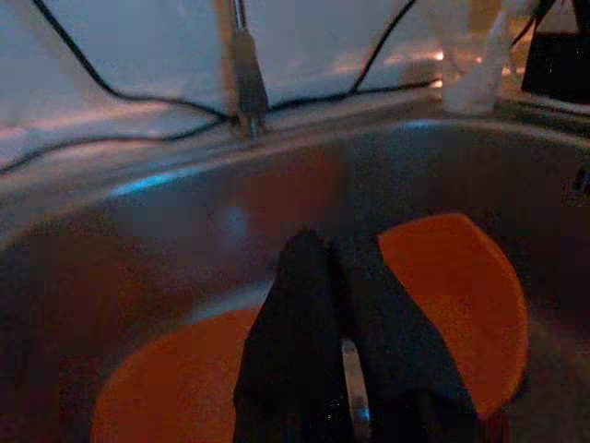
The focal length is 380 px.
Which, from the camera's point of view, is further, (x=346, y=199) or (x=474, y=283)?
(x=346, y=199)

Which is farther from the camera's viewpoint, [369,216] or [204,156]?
[369,216]

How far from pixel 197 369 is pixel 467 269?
24.0 centimetres

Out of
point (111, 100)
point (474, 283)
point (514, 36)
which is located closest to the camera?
point (474, 283)

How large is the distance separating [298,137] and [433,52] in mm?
250

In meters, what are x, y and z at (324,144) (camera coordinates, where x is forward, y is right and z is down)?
(0.366, 0.028, -0.080)

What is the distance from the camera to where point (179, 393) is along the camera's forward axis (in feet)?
1.009

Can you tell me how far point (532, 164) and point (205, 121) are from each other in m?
0.321

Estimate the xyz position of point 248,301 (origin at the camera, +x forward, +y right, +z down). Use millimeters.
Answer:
(384, -48, 76)

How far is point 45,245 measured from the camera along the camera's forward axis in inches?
10.73

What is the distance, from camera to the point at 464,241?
0.304 metres

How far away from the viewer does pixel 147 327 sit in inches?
13.65

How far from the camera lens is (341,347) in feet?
0.206

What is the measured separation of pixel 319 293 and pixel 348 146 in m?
0.322

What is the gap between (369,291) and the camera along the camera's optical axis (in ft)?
0.227

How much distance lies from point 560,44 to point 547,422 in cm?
35.7

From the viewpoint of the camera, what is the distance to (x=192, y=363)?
0.330 meters

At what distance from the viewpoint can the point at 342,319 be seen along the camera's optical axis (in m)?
0.069

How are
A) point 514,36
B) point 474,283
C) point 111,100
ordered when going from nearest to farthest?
1. point 474,283
2. point 111,100
3. point 514,36

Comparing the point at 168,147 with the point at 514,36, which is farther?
the point at 514,36

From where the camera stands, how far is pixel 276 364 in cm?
6.1

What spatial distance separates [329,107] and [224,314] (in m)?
0.248

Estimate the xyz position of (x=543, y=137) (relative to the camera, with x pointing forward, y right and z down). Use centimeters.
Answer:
(33.7, 22.5, -8.1)
